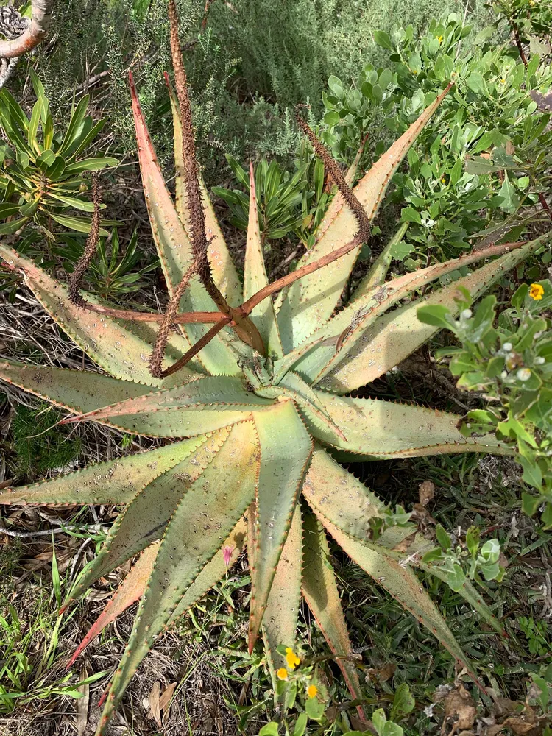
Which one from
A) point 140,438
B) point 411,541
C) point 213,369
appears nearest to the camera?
point 411,541

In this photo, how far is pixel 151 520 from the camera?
174 centimetres

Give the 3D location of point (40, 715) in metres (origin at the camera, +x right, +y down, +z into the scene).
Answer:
(-0.89, 1.31, 2.10)

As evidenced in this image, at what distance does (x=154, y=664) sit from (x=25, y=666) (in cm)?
50

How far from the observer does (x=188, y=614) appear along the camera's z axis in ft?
7.12

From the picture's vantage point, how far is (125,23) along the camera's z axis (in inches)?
108

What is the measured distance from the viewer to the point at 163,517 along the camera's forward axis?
175 centimetres

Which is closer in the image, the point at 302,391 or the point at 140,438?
the point at 302,391

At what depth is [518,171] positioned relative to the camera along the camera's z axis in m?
2.04

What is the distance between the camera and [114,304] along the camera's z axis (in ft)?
7.49

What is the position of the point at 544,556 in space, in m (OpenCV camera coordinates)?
(1.04, 0.73, 2.15)

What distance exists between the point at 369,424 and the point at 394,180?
109 cm

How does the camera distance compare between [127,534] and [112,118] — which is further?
[112,118]

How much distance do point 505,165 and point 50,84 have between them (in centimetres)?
201

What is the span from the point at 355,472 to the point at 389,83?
5.52 feet

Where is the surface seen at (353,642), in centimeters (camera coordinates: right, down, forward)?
(29, 103, 209)

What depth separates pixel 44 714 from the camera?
2.11m

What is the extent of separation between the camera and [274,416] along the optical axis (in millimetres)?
1707

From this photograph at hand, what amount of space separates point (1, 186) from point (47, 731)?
6.78ft

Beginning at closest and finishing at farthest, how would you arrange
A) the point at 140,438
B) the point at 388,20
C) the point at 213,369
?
the point at 213,369
the point at 140,438
the point at 388,20

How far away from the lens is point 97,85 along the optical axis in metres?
2.86

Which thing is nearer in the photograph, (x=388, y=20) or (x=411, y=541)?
(x=411, y=541)

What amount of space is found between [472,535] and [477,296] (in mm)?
718
